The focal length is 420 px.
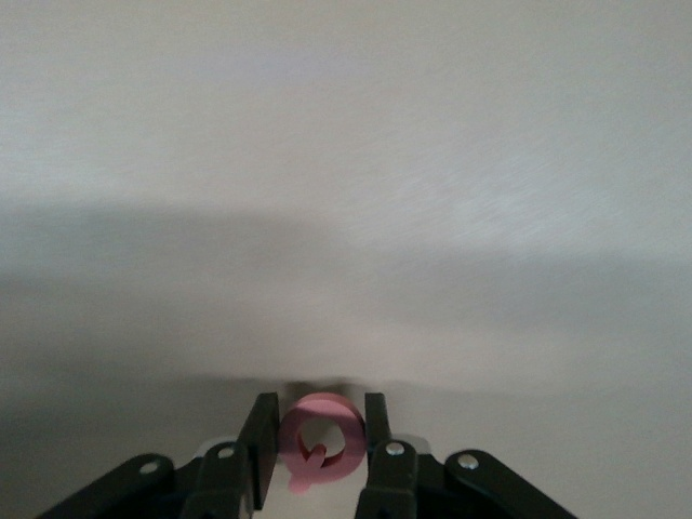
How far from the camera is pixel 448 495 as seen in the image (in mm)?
104

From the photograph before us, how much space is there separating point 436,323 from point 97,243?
0.458 feet

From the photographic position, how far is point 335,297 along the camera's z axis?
0.172m

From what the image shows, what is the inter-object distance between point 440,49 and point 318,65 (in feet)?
0.163

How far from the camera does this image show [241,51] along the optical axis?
0.527 feet

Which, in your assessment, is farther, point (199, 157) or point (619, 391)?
point (619, 391)

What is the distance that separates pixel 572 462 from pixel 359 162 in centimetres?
16.3

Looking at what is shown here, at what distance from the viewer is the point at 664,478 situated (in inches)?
7.55

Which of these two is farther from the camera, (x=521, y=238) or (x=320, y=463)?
(x=521, y=238)

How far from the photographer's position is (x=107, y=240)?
0.162 metres

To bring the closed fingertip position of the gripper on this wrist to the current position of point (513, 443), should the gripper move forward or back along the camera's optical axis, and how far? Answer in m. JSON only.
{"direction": "forward", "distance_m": 0.020}

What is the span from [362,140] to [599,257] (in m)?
0.114

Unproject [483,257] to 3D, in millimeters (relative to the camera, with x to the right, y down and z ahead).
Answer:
(57, -1, 175)

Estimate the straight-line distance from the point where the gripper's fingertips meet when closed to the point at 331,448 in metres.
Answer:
0.021

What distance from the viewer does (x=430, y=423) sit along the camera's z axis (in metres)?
0.180

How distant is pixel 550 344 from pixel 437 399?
0.055 m

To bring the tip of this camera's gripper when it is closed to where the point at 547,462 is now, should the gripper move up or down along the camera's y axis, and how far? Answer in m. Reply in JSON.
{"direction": "down", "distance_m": 0.030}

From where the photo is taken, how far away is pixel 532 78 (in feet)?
0.562

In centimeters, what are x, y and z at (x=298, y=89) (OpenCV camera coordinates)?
(-1.9, -6.7, 16.3)

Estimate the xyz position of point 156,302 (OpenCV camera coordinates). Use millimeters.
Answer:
(-77, 16, 166)

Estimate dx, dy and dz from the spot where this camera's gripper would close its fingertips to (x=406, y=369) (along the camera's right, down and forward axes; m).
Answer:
(0.035, -0.014, 0.013)

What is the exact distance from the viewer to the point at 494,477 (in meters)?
0.101

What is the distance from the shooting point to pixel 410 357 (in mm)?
177

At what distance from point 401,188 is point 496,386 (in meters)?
0.095
